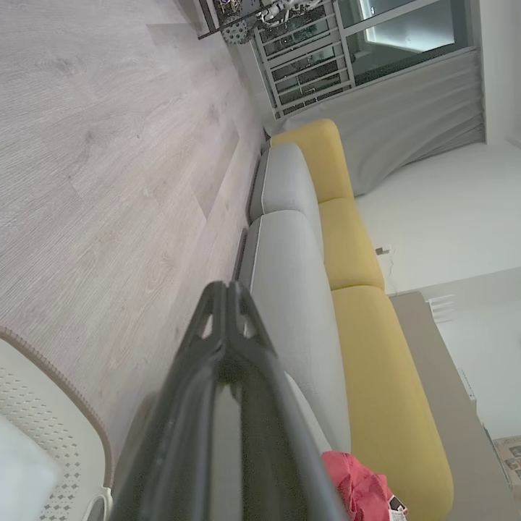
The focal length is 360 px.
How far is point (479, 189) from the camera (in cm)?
303.9
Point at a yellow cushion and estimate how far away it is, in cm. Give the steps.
Position in the image: (315, 136)
Edge pixels: (301, 127), (328, 200)
Size in the image = √((328 - 301)² + (200 - 127)²) = 78 px
True size ≈ 66.0 cm
Depth = focal length × true size / size in the image = 360 × 66.0 / 78 = 304.6 cm
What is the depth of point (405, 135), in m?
3.520
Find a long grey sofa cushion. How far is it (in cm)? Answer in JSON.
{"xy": [284, 276], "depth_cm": 141.5}
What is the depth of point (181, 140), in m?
1.420
